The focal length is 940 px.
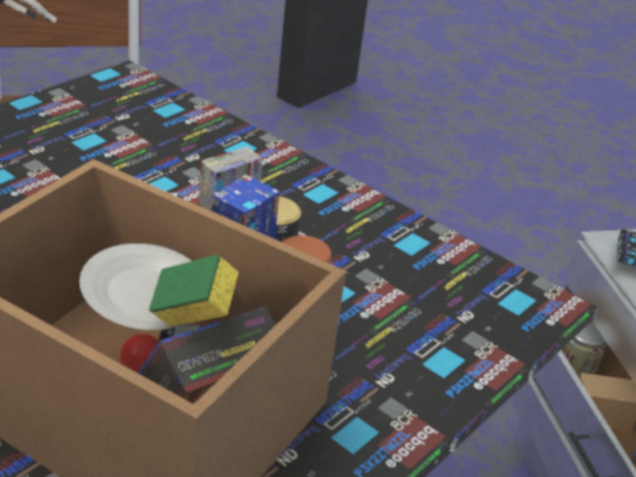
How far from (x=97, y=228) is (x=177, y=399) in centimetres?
46.1

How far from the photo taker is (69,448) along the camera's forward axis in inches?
42.17

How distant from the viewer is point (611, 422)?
190.1cm

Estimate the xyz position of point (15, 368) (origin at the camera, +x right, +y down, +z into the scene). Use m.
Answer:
(-0.342, 0.147, 1.054)

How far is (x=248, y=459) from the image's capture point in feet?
3.56

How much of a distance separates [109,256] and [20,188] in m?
0.47

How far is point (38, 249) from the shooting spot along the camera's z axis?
1.23 m

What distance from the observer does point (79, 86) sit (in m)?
1.92

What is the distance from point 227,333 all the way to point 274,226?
0.24m

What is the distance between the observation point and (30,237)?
1205 mm

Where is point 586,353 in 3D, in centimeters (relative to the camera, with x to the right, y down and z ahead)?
(54.6, 23.4, 196.4)

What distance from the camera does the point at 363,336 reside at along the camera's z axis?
1380mm

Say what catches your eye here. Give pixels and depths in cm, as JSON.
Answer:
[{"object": "sponge", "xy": [193, 290], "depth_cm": 106.9}]

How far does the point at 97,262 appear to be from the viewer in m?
1.19
